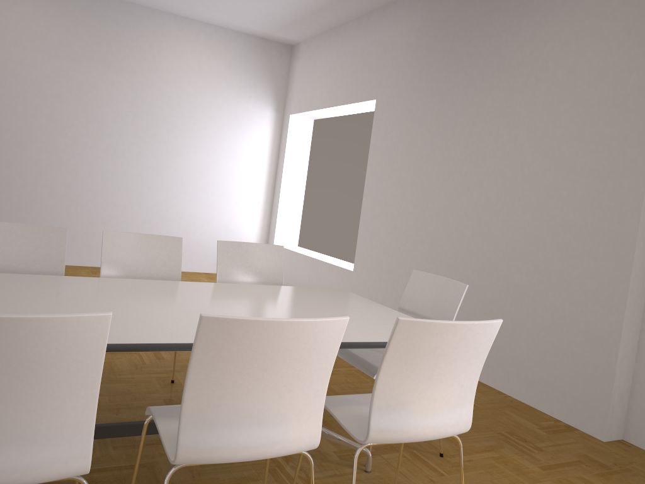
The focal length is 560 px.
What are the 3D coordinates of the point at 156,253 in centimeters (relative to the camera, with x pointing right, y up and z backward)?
(-102, -14, -345)

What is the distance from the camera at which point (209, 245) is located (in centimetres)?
813

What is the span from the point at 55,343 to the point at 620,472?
10.0 ft

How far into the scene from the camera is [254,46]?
8.12 meters

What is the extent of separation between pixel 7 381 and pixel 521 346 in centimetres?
361

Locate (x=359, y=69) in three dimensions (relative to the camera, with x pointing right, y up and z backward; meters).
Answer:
(0.43, 1.90, -6.58)

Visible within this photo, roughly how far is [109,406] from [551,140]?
11.2 feet

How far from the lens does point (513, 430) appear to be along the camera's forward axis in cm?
349

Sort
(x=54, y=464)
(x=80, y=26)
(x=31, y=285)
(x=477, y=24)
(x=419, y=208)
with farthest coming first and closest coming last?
(x=80, y=26) > (x=419, y=208) > (x=477, y=24) > (x=31, y=285) > (x=54, y=464)

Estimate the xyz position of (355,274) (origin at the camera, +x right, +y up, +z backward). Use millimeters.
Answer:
(370, -494, -6255)

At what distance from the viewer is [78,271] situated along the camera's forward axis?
6913 mm

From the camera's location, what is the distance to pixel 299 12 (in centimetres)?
683

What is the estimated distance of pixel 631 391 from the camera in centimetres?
357

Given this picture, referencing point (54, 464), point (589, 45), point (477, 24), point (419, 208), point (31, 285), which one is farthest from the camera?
point (419, 208)

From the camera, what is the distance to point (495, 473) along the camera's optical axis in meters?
2.87

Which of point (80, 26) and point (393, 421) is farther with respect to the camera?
point (80, 26)

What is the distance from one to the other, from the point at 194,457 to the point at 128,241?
6.64 ft

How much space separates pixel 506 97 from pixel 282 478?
3.38 metres

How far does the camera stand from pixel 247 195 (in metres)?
8.32

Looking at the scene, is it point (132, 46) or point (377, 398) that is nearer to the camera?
point (377, 398)

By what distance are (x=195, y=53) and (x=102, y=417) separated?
19.5 feet

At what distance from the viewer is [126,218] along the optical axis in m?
7.55

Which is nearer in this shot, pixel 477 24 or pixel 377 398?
pixel 377 398
